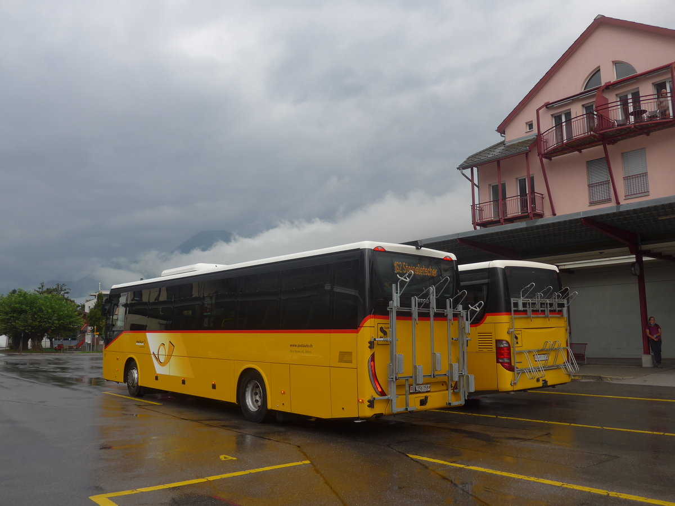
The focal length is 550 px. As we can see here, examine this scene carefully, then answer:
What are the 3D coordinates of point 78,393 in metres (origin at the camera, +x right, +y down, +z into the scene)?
(-7.19, 3.91, 15.38)

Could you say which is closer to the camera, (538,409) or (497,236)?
(538,409)

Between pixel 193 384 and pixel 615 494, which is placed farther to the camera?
pixel 193 384

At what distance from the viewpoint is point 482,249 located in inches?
868

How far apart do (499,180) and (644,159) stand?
6535 millimetres

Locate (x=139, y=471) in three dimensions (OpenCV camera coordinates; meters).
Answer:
(-2.40, 2.65, 6.71)

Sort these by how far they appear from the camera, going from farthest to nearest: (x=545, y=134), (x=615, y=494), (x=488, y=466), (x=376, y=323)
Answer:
(x=545, y=134)
(x=376, y=323)
(x=488, y=466)
(x=615, y=494)

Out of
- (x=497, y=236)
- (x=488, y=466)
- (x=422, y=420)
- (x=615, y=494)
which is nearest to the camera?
(x=615, y=494)

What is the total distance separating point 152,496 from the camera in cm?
571

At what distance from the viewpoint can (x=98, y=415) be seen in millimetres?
11336

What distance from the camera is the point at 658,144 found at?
24062mm

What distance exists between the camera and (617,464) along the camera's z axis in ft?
22.3

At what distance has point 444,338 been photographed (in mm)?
9508

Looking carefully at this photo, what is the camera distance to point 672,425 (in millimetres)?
9297

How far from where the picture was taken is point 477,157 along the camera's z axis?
30.5 metres

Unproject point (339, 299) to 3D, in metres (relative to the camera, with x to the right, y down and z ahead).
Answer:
(0.03, 0.75, 8.80)

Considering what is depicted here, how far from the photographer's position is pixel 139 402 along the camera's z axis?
13.7m

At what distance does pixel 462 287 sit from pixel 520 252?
13045 millimetres

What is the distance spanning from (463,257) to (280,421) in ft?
55.1

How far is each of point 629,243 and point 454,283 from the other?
12.9 m

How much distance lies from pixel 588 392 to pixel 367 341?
870 cm

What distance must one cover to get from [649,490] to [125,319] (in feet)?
43.9

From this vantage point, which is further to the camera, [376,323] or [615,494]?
[376,323]
